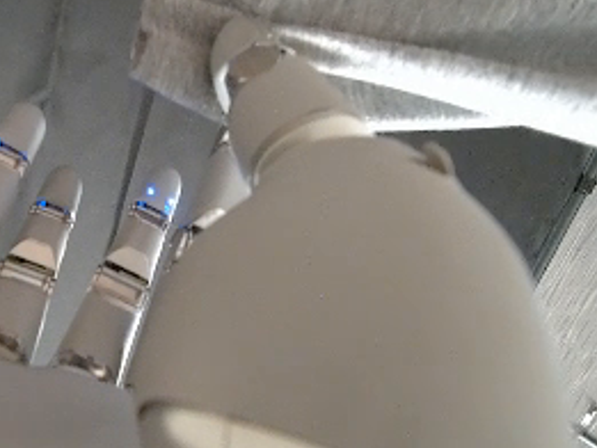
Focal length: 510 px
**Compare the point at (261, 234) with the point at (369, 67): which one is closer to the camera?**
point at (261, 234)

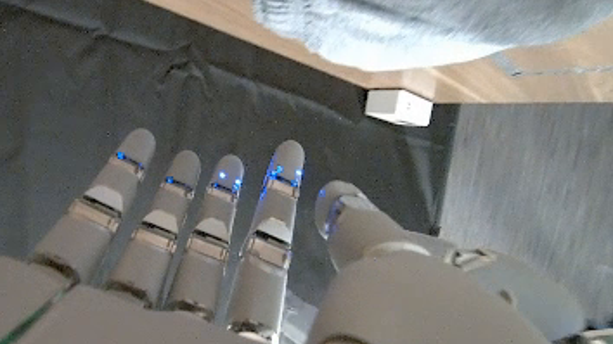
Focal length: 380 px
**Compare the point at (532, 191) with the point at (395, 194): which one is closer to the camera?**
point at (395, 194)

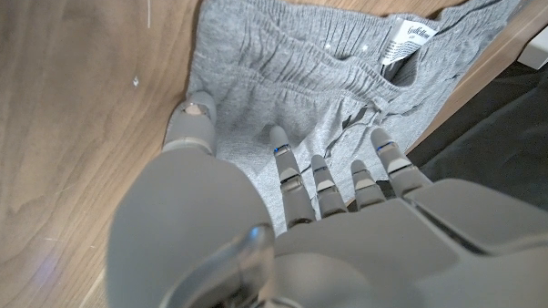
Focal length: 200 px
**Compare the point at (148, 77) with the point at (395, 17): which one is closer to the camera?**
point at (148, 77)

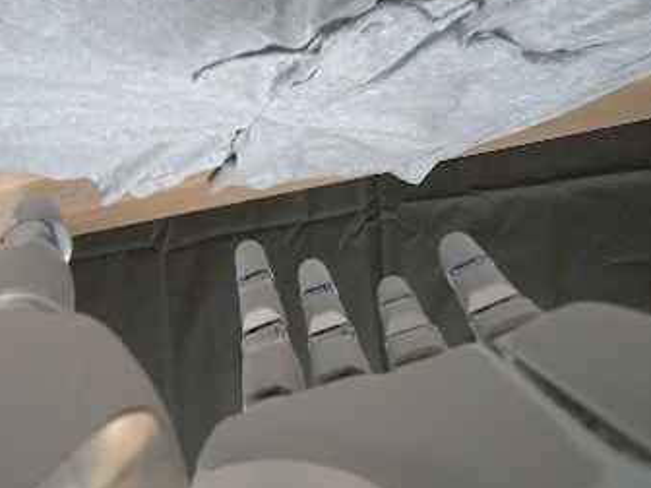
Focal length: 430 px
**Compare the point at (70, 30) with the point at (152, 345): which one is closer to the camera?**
point at (70, 30)

